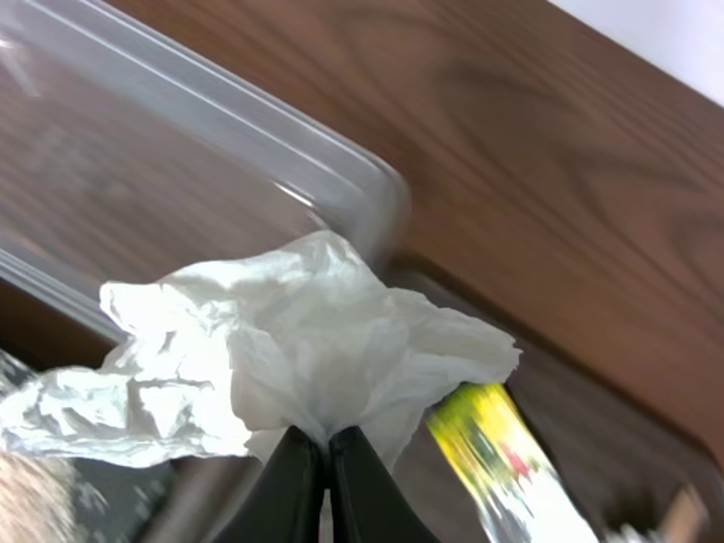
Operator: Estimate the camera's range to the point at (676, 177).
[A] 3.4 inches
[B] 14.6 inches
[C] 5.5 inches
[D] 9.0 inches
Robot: B
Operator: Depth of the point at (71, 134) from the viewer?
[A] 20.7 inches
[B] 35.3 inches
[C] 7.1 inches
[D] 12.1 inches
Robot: D
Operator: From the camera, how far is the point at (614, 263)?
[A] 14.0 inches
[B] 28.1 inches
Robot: A
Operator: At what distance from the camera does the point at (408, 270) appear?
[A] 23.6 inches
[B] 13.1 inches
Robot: B
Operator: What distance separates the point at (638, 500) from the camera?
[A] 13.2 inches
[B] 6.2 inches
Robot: A
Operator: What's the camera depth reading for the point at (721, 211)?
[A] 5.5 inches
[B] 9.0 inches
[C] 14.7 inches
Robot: C
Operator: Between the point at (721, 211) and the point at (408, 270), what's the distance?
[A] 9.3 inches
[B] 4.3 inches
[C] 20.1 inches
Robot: A
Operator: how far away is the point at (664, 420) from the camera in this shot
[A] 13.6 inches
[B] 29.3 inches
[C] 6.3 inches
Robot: A
